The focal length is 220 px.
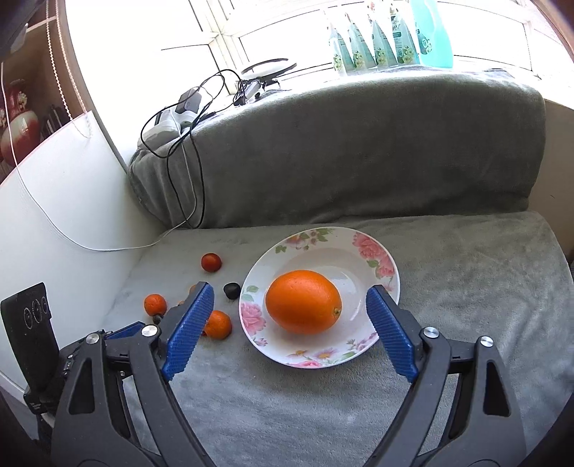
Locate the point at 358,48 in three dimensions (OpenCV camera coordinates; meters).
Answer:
(0.191, -0.486, 0.435)

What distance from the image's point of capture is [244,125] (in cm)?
28.8

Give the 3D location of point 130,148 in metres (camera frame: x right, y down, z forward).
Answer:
(-0.402, -0.199, 0.430)

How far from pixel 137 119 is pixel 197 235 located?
1.219ft

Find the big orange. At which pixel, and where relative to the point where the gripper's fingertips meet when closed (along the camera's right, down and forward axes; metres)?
(303, 302), offset (0.012, 0.029, 0.055)

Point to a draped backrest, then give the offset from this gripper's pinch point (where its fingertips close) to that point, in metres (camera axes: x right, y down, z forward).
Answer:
[359,155], offset (0.094, -0.133, 0.147)

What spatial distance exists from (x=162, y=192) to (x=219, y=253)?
0.214 m

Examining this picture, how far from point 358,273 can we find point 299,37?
103.4 cm

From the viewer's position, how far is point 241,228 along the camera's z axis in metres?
0.406

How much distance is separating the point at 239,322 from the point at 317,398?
0.450 feet

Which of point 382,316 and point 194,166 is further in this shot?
point 194,166

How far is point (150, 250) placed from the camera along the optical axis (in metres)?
0.469

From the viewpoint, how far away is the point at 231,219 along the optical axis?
0.439 metres

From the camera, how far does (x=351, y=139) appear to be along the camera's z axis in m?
0.263

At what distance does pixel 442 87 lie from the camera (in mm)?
175

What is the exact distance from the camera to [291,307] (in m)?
0.185

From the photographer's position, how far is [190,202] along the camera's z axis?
43.8 cm

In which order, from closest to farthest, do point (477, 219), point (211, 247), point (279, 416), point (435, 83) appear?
1. point (279, 416)
2. point (435, 83)
3. point (477, 219)
4. point (211, 247)

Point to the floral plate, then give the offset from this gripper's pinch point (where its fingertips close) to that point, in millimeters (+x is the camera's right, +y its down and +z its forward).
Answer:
(359, 241), offset (85, -19, 130)

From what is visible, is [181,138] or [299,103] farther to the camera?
[181,138]
